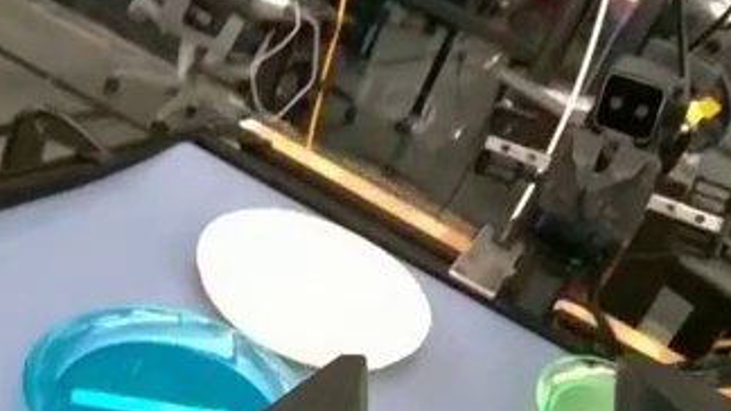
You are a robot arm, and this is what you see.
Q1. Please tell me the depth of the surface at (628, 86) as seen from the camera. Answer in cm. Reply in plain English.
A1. Along the camera's viewing axis, the surface at (628, 86) is 52.2 cm out.

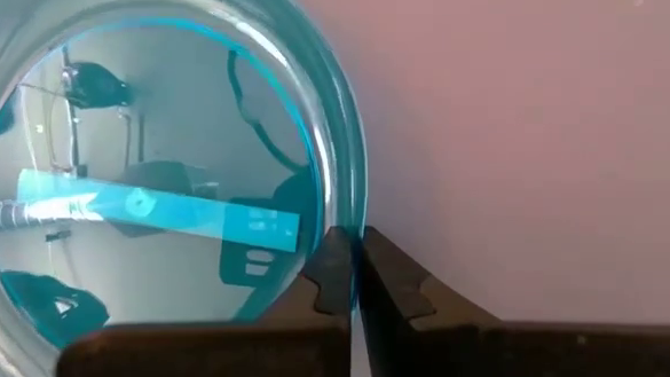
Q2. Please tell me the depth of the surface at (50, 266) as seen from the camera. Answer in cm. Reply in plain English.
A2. Along the camera's viewing axis, the surface at (50, 266) is 12.3 cm out.

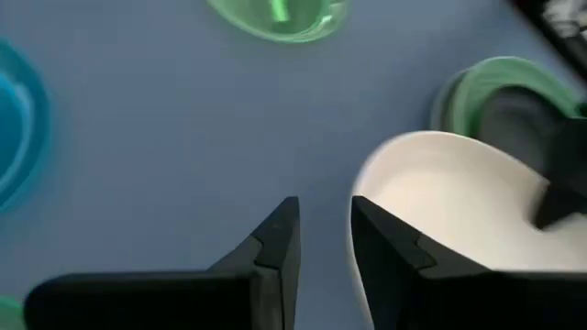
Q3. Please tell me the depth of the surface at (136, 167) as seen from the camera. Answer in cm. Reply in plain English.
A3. Along the camera's viewing axis, the surface at (136, 167) is 20.7 cm out.

